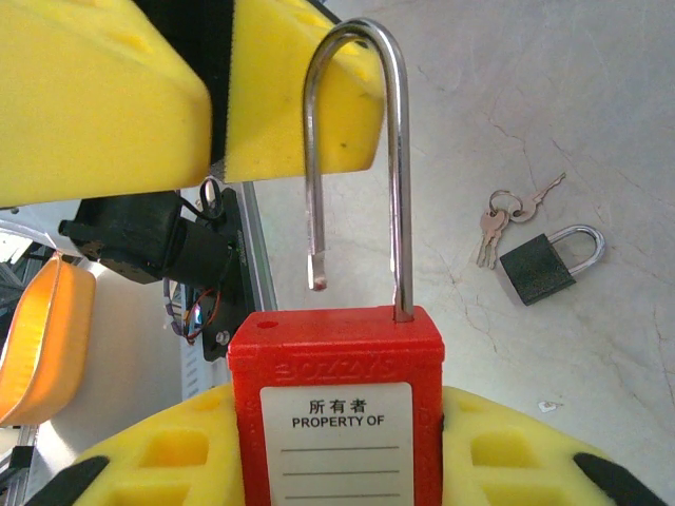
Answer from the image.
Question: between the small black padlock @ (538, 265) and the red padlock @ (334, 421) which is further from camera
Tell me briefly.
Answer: The small black padlock, by depth.

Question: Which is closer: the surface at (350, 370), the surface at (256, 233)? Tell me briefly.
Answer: The nearer one is the surface at (350, 370).

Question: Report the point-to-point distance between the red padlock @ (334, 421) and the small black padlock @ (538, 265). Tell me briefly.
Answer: About 19.1 centimetres, straight-line.

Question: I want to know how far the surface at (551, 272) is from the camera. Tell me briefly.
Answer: Close to 22.0 centimetres.

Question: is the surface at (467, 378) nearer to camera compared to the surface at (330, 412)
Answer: nope

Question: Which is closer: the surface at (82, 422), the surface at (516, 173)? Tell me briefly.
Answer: The surface at (516, 173), it seems.

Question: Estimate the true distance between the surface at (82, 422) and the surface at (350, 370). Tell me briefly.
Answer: Close to 60.8 centimetres.

